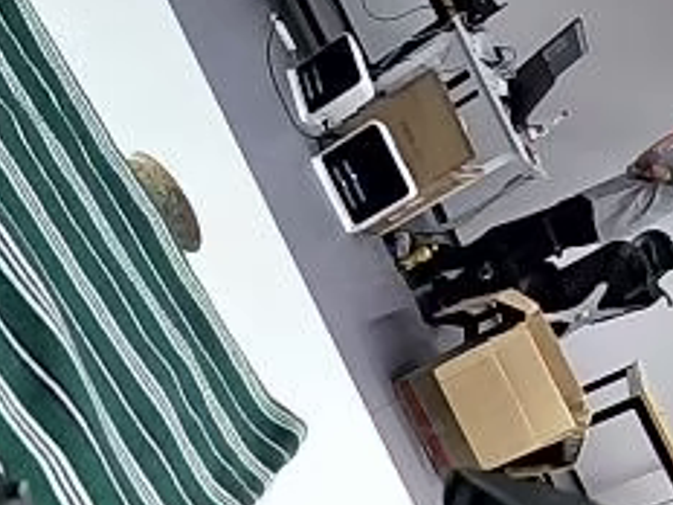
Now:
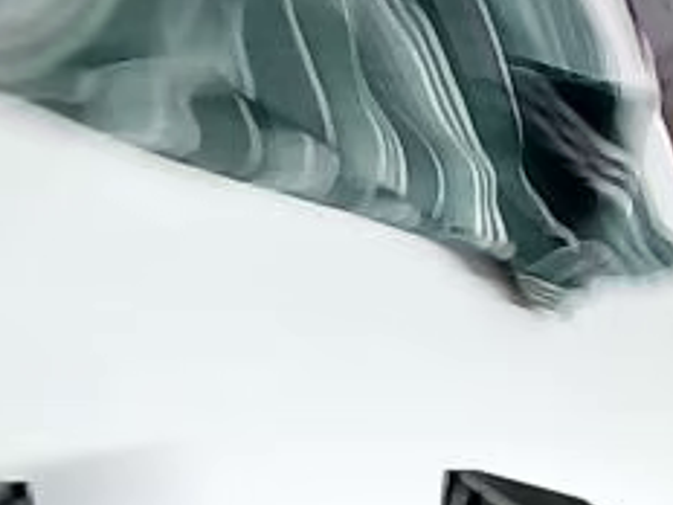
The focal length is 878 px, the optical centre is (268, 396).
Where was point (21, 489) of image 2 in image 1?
on the gripper
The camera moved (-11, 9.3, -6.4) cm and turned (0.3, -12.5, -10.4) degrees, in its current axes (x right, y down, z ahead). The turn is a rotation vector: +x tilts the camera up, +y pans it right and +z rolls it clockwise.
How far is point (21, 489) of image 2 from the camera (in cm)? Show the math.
Match in image 1: it moves with the camera, so can't triangulate
Depth ≈ 9.6 cm
